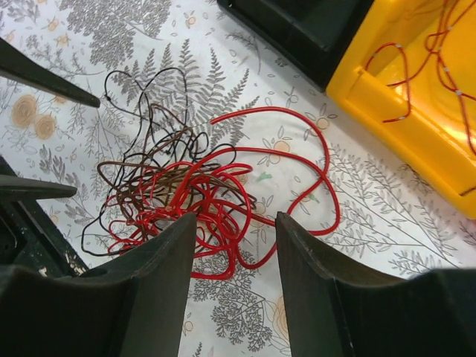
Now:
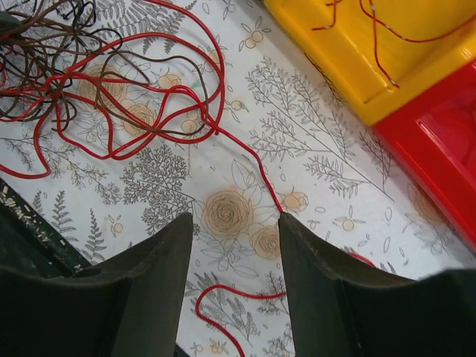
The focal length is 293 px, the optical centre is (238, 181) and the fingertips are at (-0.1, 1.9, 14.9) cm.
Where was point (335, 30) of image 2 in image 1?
[412, 117]
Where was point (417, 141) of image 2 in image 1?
out of view
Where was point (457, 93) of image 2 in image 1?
out of view
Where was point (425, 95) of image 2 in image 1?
out of view
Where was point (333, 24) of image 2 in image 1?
[408, 114]
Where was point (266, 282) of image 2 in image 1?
out of view
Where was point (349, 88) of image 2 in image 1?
[437, 178]
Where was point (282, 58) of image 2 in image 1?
[352, 143]
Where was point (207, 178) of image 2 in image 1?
[278, 276]
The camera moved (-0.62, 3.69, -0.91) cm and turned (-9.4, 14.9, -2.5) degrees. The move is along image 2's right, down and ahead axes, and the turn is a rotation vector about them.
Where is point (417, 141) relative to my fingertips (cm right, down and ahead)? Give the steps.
In image 1: out of view, so can't triangulate
Depth by eye ≈ 19.1 cm
Right of the camera = (x - centre x) · depth / focal length = (417 - 238) · 19.1 / 293 = 11.7 cm
Down from the camera = (y - centre y) · depth / focal length = (141 - 181) · 19.1 / 293 = -2.6 cm
From the fingertips = (right, down, depth) - fingertips = (11.7, -2.6, 19.1) - (-0.1, 1.9, 14.9) = (11.8, -4.5, 4.2) cm
Is that point where the fingertips would close? no
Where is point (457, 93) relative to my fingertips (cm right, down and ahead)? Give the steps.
In image 1: out of view, so can't triangulate
Depth by eye ≈ 16.5 cm
Right of the camera ≈ 12.5 cm
Down from the camera ≈ -5.1 cm
From the fingertips = (right, down, depth) - fingertips = (12.5, -5.1, 16.5) - (-0.1, 1.9, 14.9) = (12.6, -7.0, 1.6) cm
Is that point where the fingertips would close? no
